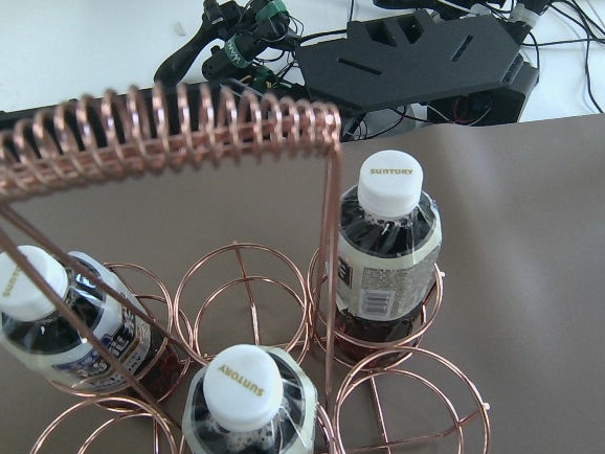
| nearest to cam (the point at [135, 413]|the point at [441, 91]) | The point at [135, 413]. |
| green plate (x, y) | Not in view. |
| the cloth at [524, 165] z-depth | No cloth in this image. |
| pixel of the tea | [388, 262] |
